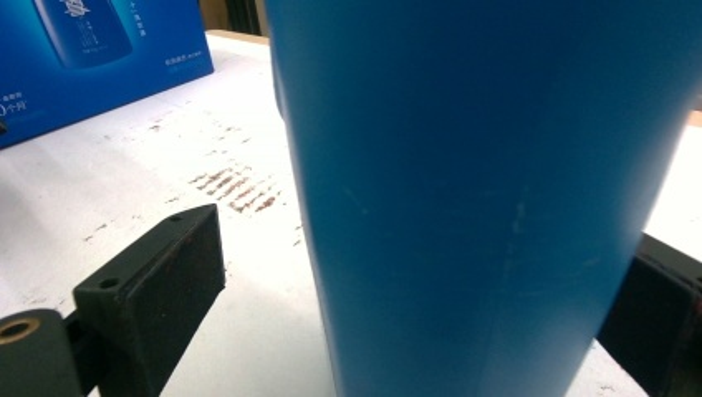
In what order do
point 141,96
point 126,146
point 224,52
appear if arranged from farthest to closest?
point 224,52 → point 141,96 → point 126,146

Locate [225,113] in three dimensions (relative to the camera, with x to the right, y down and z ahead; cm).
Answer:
(-12.2, -8.6, 35.6)

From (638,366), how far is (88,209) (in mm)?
293

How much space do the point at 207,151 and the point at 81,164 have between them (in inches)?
4.01

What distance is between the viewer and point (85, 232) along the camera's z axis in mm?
224

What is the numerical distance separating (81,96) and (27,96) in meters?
0.04

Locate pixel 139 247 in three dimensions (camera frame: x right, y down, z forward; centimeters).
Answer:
(-4.2, 1.0, 7.2)

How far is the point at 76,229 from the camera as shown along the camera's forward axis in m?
0.23

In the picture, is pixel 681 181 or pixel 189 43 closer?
pixel 681 181

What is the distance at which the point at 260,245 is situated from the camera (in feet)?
0.68

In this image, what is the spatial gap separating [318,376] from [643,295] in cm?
11.6

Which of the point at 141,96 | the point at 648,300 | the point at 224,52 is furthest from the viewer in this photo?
the point at 224,52

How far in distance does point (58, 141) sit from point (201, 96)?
0.451 feet

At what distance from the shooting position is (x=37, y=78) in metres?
0.32

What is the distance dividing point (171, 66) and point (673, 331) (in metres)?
0.47

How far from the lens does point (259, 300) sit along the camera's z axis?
0.576 ft

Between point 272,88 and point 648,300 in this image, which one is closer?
point 648,300

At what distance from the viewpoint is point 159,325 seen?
0.219 ft

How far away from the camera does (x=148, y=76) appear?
39.6cm

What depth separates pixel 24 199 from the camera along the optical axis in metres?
0.26

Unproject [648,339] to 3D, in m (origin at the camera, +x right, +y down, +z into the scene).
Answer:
(0.056, 0.026, 0.066)

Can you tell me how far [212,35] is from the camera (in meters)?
0.63

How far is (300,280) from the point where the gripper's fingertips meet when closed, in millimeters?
86

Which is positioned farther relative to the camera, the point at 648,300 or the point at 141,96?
the point at 141,96

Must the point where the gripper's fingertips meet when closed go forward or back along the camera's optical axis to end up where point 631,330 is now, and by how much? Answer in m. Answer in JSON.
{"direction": "back", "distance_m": 0.043}

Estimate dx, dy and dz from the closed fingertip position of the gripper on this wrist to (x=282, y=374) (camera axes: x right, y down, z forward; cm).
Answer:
(-3.6, 6.3, 3.4)

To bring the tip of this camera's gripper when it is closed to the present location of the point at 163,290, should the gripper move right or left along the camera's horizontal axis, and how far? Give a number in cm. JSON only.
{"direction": "left", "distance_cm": 4.4}
